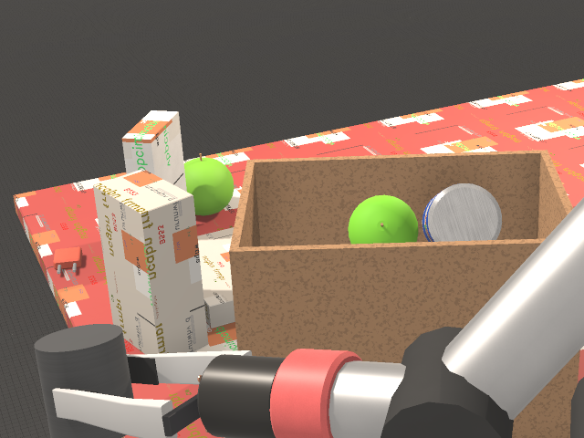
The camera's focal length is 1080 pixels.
The actual distance between the mug at (84, 370) and the charger at (67, 258) is close to 59.9 centimetres.
Measured point to point, the box at (152, 263) and point (213, 244) are 24.4 centimetres apart.
A string stretched from the can at (462, 214) to point (545, 370) would measure 33.9 centimetres.
The real-world distance between point (488, 357) and point (216, 423) is approximately 20.1 centimetres.
In this image, the depth of the mug at (84, 370) is roughly 79.2 centimetres.
